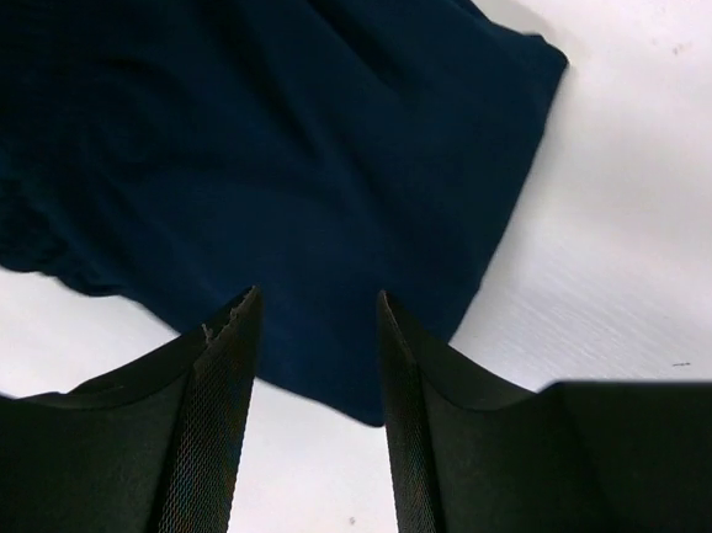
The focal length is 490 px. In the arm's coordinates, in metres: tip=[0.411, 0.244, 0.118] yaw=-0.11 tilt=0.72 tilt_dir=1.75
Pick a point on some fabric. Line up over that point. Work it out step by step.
Fabric: at (190, 124)
Going straight down, the gripper lands at: (354, 261)
Gap right in the image ≈ -0.066 m
Gap up in the image ≈ 0.055 m
Image right, in the arm's axes = (cos(yaw), sin(yaw)) = (cos(-0.11), sin(-0.11)) = (0.994, -0.110)
Image up, in the arm's axes = (-sin(yaw), cos(yaw)) = (0.110, 0.994)
Move = gap right × image right + gap up × image up = -0.066 × (0.994, -0.110) + 0.055 × (0.110, 0.994) = (-0.060, 0.062) m
Target = tip + move = (0.411, 0.244) + (-0.060, 0.062) = (0.351, 0.306) m
Distance to move = √((-0.060)² + 0.062²) = 0.086 m
Lined up before the move (within 0.02 m)? 0.086 ≥ 0.02, so no
